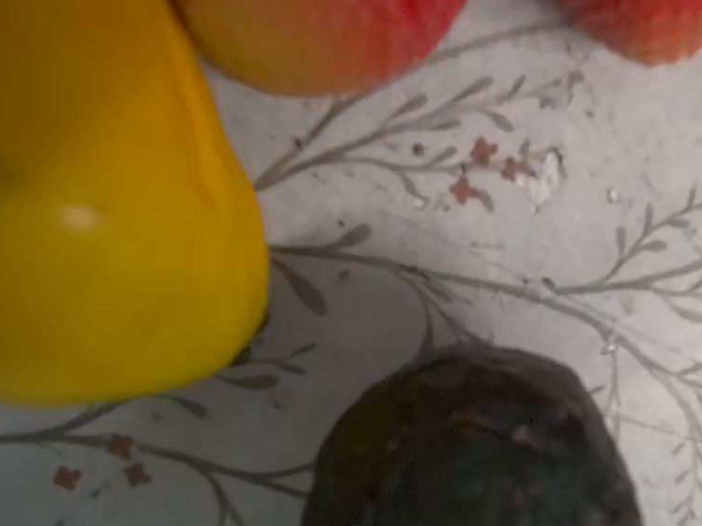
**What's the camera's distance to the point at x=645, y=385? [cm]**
It's 10.1 cm away.

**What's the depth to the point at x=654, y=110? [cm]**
It's 9.7 cm away.

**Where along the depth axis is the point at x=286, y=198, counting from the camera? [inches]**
Somewhere near 4.0 in.

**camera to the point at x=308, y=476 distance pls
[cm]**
Around 10.5 cm.

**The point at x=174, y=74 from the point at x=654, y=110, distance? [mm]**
It comes to 71 mm.

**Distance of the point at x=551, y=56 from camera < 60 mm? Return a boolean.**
false

